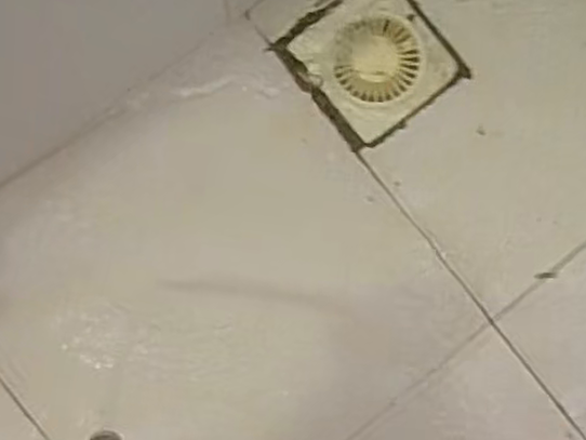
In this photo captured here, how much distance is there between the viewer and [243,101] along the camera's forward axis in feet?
1.95

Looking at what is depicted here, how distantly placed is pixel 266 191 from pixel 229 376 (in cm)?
14.0

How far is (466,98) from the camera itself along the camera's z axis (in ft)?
1.95

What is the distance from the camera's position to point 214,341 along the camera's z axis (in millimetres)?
563

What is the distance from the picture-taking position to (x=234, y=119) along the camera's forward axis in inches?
23.24

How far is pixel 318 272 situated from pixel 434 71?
0.596 ft

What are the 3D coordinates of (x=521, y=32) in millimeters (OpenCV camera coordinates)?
(181, -148, 602)

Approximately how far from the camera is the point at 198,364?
559mm

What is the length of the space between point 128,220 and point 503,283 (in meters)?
0.28

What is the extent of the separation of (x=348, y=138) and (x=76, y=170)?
200mm

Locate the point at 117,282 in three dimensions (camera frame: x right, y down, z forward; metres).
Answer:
(-0.125, 0.046, 0.564)

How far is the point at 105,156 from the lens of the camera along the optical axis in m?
0.58

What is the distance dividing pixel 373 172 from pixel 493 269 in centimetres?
11.8

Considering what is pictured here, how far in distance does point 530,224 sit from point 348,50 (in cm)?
19.3

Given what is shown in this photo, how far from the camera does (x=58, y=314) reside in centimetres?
56.1

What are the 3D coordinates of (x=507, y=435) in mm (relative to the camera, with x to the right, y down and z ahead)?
(159, 160, 545)

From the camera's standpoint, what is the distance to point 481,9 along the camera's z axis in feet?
1.99

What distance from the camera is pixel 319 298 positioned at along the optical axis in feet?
1.88
